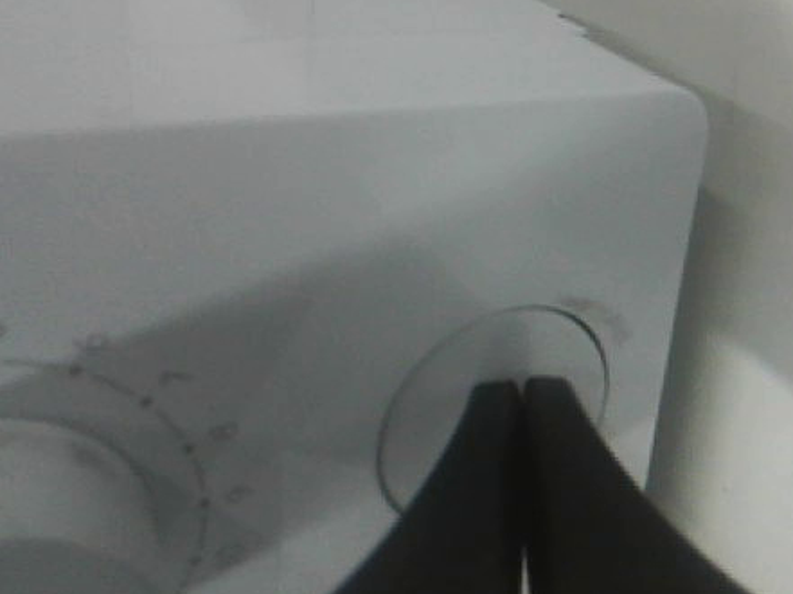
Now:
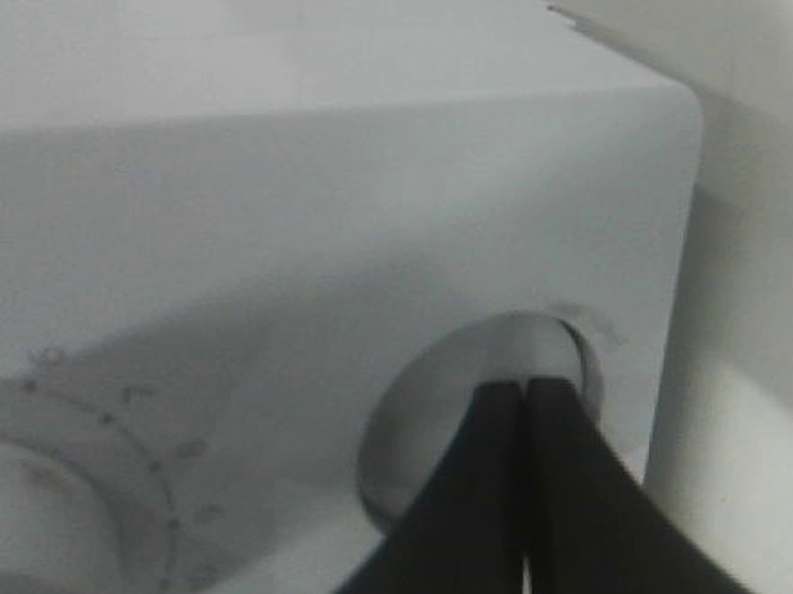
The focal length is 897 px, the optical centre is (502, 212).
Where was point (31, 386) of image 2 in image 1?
[76, 370]
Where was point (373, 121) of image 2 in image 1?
[394, 124]
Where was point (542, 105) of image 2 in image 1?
[553, 108]
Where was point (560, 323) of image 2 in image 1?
[568, 316]
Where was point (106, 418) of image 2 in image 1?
[145, 402]
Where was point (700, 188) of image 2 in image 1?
[705, 187]
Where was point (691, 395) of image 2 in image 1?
[696, 388]
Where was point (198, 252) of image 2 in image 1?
[231, 247]
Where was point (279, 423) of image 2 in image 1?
[304, 409]
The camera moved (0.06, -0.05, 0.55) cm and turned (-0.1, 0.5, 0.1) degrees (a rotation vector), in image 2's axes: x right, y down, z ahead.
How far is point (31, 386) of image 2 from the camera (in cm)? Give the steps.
In image 1: (76, 370)
Lens distortion: small
With the camera's turn undone = (76, 370) rotated by (0.1, -0.5, -0.1) degrees = (67, 370)
Shift in x = 67 - 31 = 36 px
Pixels from centre = 67 - 502 = -435 px
Depth = (focal length * move right - pixels from centre * move ahead) / shift = (897 * 0.06 - (-435) * 0.55) / 36 = (53.82 - (-239.25)) / 36 = 293.07 / 36 = 8.1 cm
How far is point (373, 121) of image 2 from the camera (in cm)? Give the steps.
In image 1: (394, 124)
Lens distortion: small
With the camera's turn undone = (394, 124) rotated by (0.1, -0.5, -0.1) degrees = (386, 123)
Shift in x = 386 - 373 = 13 px
Pixels from centre = 386 - 502 = -116 px
Depth = (focal length * move right - pixels from centre * move ahead) / shift = (897 * 0.06 - (-116) * 0.55) / 13 = (53.82 - (-63.8)) / 13 = 117.62 / 13 = 9.0 cm
